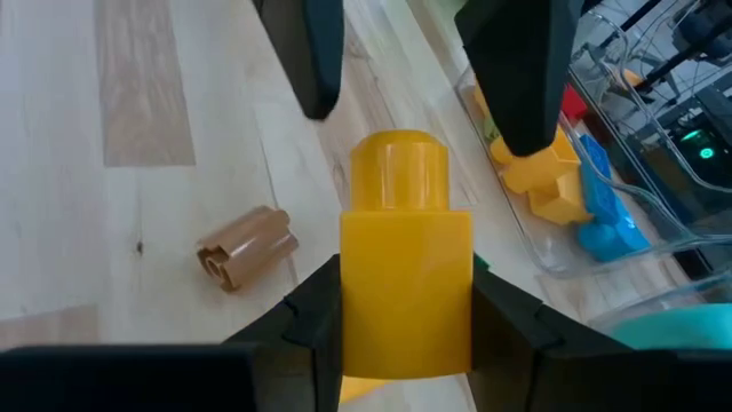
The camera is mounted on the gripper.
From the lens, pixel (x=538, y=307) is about 7.3 cm away.
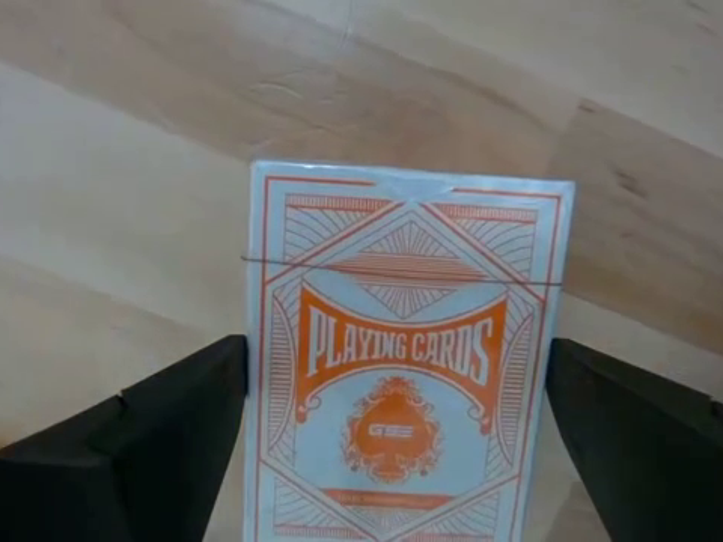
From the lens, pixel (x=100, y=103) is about 11.2 cm away.
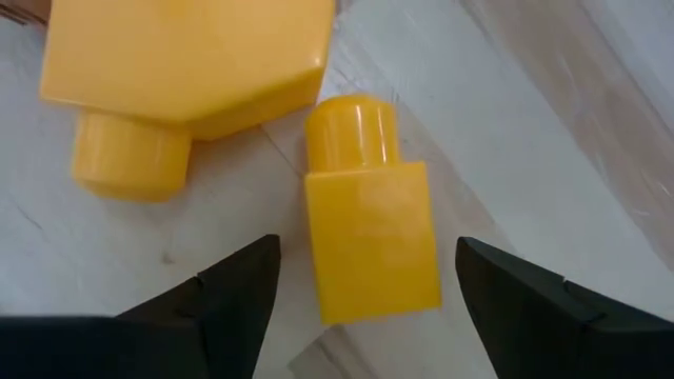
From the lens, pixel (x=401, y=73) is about 12.0 cm away.
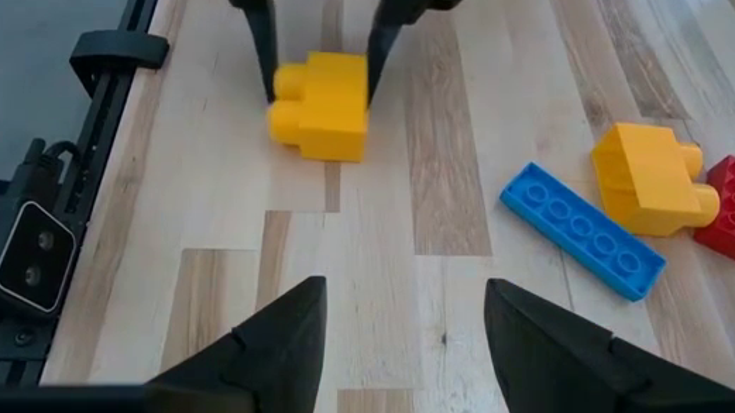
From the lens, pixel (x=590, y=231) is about 26.9 cm away.
